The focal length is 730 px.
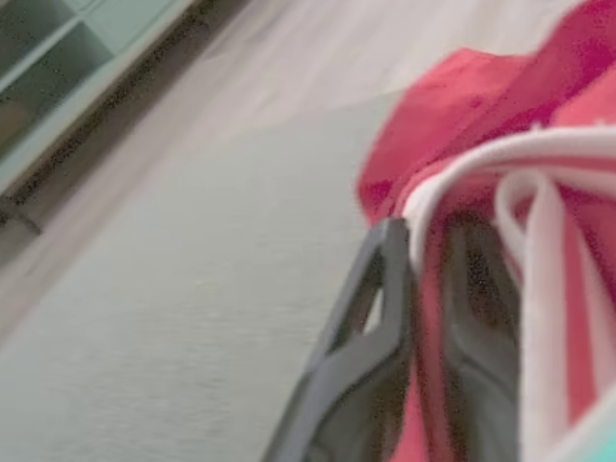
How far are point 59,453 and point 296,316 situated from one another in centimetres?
13.8

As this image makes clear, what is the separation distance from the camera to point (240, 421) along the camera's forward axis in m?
0.285

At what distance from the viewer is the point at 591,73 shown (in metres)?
0.245

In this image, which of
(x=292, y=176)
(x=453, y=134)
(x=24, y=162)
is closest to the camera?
(x=453, y=134)

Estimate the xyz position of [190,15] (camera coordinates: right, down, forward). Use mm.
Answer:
(-426, -795, 2737)

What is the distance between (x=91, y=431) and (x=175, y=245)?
135 millimetres

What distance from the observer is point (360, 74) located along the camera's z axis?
1.477 m

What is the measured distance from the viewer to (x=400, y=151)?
0.851 feet

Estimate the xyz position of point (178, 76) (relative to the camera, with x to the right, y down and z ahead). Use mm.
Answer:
(-398, -487, 2347)

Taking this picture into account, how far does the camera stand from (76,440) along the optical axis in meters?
0.362

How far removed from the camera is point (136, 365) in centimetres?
37.6

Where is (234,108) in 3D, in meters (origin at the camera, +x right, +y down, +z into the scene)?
(-0.172, -0.297, 1.802)

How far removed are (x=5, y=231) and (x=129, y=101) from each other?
1.889ft

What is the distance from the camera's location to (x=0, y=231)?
2.246 m

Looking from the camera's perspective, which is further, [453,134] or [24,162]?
[24,162]

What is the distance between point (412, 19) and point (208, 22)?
126.7 centimetres

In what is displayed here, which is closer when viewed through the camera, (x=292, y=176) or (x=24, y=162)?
(x=292, y=176)

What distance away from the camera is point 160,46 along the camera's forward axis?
2743mm

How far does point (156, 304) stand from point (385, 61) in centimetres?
112.4

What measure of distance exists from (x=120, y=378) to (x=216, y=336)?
6.5 centimetres

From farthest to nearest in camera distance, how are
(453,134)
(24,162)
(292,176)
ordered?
1. (24,162)
2. (292,176)
3. (453,134)

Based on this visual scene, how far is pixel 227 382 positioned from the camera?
0.309 meters
